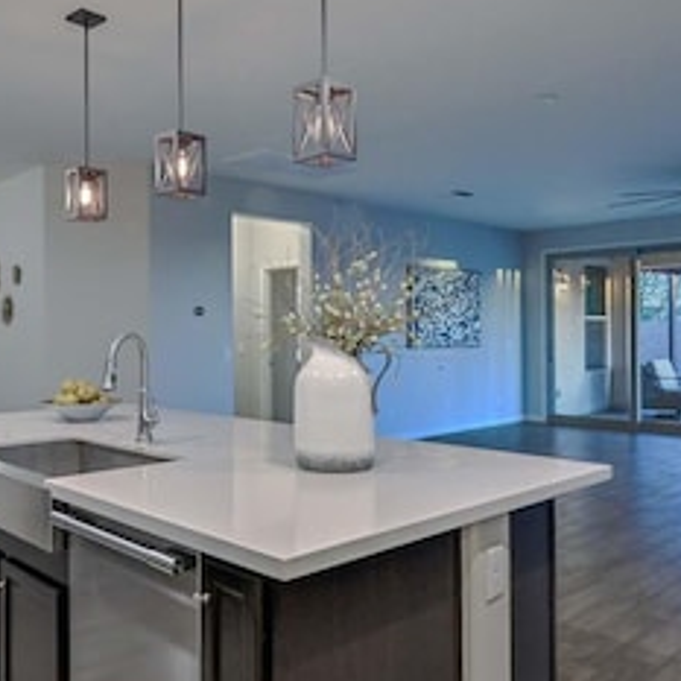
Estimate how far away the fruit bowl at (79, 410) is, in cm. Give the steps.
Edges: (51, 408), (115, 404)
Real span ≈ 28.1 cm
Span in pixels = √((115 - 51)² + (408 - 404)²) = 64 px
Focal length ≈ 780 px
Distance from the camera = focal length · real span / span in pixels = 780 · 28.1 / 64 = 342.5 cm
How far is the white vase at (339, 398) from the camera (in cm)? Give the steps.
Edges: (326, 342), (326, 472)
Real span ≈ 36.4 cm
Span in pixels = 472 - 342 = 130 px
Distance from the camera = focal length · real span / span in pixels = 780 · 36.4 / 130 = 218.4 cm
